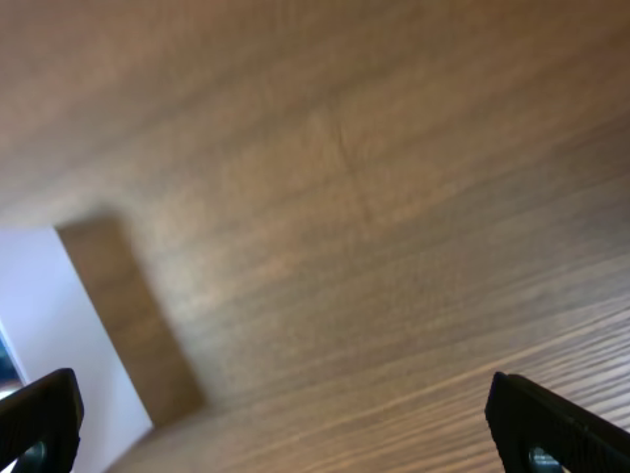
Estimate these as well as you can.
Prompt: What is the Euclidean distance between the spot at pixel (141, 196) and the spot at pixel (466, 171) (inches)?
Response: Approximately 10.0 in.

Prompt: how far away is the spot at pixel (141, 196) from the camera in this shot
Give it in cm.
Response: 34.3 cm or so.

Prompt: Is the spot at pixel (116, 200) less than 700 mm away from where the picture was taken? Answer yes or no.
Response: yes

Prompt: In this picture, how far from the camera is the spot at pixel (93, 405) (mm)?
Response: It's about 300 mm away.

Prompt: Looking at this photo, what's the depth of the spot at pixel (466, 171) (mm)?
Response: I'd estimate 309 mm.

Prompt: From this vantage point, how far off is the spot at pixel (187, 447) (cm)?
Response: 34.4 cm or so.

